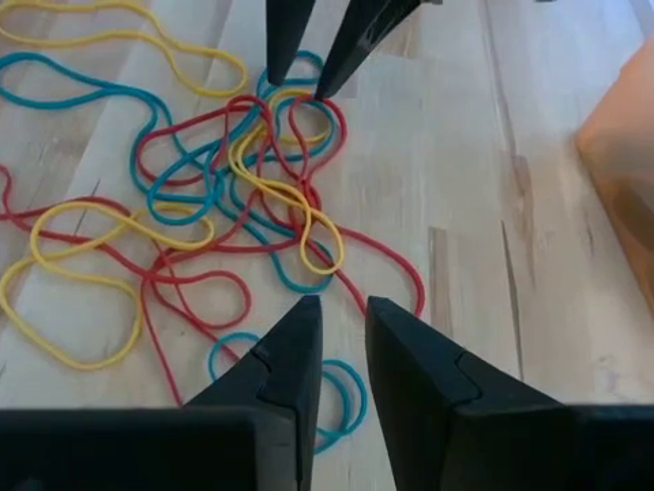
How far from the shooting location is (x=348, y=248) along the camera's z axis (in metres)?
0.220

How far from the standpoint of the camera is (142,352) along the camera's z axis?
17.7cm

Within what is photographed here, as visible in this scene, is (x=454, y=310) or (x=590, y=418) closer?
(x=590, y=418)

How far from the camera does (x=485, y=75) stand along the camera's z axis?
0.306m

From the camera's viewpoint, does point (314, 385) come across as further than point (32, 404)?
No

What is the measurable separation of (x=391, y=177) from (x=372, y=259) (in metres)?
0.053

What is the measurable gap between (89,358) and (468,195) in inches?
8.06

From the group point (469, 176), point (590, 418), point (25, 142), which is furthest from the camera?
point (469, 176)

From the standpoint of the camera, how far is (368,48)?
0.225 m

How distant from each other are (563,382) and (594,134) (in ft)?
0.503

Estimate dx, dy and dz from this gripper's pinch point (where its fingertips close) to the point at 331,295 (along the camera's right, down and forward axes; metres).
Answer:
(-0.004, 0.005, 0.097)

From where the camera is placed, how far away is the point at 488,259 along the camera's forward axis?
23.6cm

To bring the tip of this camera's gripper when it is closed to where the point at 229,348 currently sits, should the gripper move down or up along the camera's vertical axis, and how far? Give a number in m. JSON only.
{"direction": "down", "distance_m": 0.025}

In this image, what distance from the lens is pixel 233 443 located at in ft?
0.112

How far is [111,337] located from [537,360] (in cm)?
19.3

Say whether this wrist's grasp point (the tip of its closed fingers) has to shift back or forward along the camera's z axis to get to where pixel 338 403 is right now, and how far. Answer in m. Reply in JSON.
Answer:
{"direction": "forward", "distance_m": 0.076}

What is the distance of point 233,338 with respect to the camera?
187 mm

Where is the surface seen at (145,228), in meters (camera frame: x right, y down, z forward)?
(-0.081, -0.008, 0.196)

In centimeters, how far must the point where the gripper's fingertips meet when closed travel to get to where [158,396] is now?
10.3

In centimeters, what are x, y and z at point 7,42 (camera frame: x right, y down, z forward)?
(-17.2, -10.9, 23.0)

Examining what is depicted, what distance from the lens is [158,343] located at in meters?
0.180

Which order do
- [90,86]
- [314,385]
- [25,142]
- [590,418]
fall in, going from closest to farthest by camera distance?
[590,418] → [314,385] → [25,142] → [90,86]

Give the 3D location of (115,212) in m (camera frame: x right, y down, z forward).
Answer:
(-0.097, -0.015, 0.198)

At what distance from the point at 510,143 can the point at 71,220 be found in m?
0.250

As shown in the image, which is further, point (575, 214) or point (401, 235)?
point (575, 214)

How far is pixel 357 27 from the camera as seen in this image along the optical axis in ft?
0.677

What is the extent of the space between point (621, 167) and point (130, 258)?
0.265 meters
